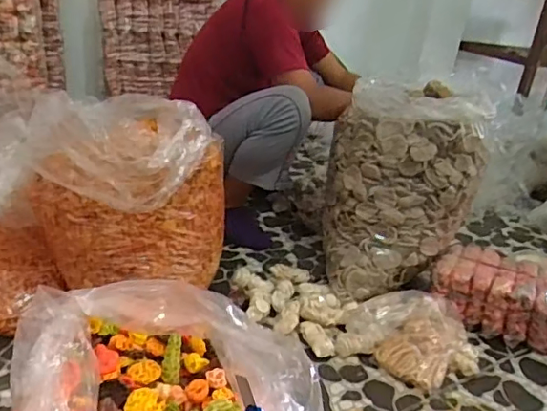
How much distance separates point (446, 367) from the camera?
1.135 metres

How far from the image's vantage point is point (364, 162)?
50.09 inches

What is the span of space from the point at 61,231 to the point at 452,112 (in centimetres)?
82.8

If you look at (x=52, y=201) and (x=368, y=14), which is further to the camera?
(x=368, y=14)

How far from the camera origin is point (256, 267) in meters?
1.419

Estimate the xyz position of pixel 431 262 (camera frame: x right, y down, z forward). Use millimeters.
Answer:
(389, 140, 1340)

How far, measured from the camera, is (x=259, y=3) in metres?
1.354

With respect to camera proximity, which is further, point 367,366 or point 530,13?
point 530,13

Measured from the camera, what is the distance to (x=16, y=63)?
153.1 cm

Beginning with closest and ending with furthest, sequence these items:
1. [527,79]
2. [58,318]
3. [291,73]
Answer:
[58,318], [291,73], [527,79]

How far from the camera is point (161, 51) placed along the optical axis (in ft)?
6.091

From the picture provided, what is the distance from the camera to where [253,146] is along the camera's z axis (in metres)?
1.375

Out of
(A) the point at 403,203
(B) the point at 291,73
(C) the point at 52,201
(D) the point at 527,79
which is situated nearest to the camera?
(C) the point at 52,201

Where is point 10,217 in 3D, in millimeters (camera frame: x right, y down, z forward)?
(-527, 24, 1090)

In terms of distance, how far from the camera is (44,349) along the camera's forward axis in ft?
1.886

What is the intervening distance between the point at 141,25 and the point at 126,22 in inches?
1.96

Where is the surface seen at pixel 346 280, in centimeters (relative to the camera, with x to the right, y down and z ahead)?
(17.4, 17.9, 130.4)

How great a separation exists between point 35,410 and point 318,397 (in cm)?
28.7

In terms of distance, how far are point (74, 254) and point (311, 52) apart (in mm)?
949

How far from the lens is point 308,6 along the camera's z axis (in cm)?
144.6

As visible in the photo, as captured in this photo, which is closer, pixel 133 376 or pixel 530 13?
pixel 133 376

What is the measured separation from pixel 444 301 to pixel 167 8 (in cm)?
127.3

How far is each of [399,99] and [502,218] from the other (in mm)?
895
